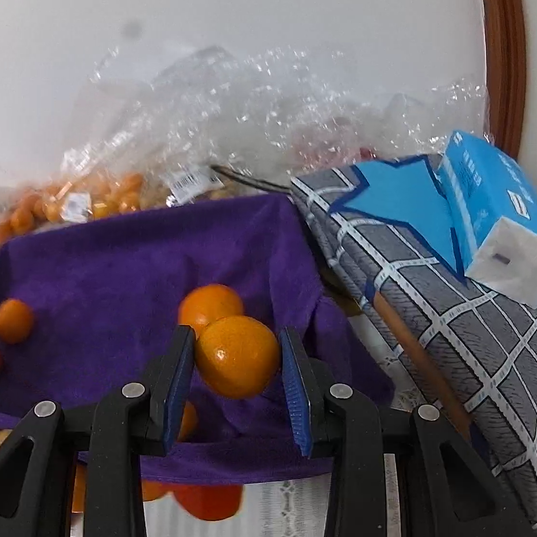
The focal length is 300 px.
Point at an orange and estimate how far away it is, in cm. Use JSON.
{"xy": [238, 351], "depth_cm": 10.2}
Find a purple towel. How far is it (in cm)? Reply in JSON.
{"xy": [104, 286], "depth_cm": 24.3}
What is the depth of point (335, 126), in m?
0.316
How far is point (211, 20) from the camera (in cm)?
29.3
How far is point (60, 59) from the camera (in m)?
0.309
